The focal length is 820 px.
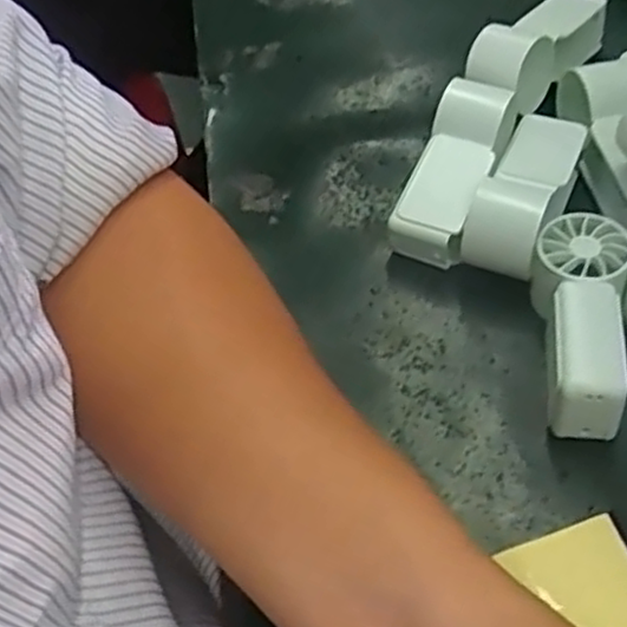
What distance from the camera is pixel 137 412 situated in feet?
0.908

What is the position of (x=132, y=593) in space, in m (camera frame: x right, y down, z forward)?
(-0.061, 0.095, 0.283)

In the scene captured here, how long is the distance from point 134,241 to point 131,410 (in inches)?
2.32

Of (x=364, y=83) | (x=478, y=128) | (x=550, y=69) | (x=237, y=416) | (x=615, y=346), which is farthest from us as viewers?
(x=364, y=83)

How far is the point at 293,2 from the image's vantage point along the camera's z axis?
0.516m

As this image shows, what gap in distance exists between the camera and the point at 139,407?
0.907ft

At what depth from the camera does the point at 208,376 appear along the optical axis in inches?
10.82

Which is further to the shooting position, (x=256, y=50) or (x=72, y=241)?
(x=256, y=50)

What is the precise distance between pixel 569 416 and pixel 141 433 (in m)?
0.154

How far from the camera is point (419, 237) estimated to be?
355 millimetres

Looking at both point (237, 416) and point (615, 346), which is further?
point (615, 346)

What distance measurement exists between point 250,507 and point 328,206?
7.47 inches

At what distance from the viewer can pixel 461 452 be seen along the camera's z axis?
1.046ft

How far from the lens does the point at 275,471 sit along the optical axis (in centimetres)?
25.2

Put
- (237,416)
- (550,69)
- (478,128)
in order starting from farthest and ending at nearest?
(550,69)
(478,128)
(237,416)

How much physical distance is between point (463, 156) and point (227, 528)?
205mm

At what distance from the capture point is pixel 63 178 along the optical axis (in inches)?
10.97

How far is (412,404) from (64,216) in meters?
0.151

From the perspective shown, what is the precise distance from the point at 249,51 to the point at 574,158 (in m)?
0.203

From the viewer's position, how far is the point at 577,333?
1.020ft

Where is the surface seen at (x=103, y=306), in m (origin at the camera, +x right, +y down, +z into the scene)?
(-0.070, -0.002, 0.281)

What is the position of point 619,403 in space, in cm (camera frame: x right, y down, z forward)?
(11.0, 3.2, 28.8)

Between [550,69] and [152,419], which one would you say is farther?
[550,69]
